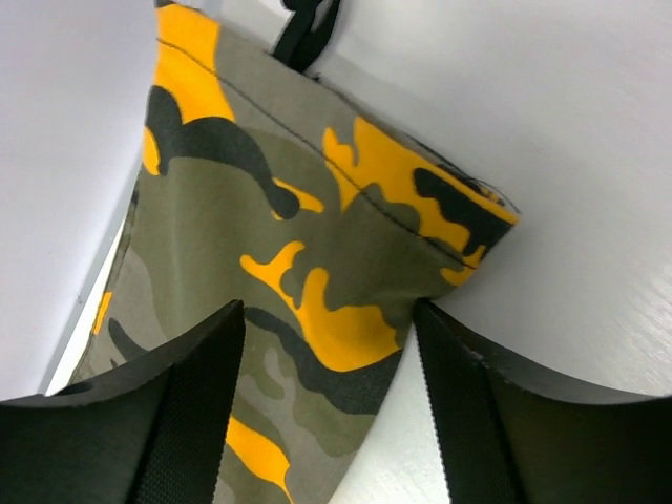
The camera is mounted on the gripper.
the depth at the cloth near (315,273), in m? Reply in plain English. In camera coordinates, the cloth near (315,273) has a depth of 0.165 m.
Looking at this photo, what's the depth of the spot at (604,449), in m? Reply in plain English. The depth of the spot at (604,449) is 0.051 m.
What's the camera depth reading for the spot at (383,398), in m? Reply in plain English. In this image, the depth of the spot at (383,398) is roughly 0.164 m.
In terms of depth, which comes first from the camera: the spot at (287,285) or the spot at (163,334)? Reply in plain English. Of the spot at (287,285) and the spot at (163,334), nearest the camera position is the spot at (287,285).
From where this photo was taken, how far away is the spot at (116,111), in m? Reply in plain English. The z-distance from the camera to the spot at (116,111) is 0.247 m.
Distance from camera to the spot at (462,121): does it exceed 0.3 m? No
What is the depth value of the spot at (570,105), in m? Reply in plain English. From where the picture was taken, the spot at (570,105) is about 0.122 m away.
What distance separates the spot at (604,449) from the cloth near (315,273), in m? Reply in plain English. In the real scene, the spot at (604,449) and the cloth near (315,273) are separated by 0.122 m, point to point.
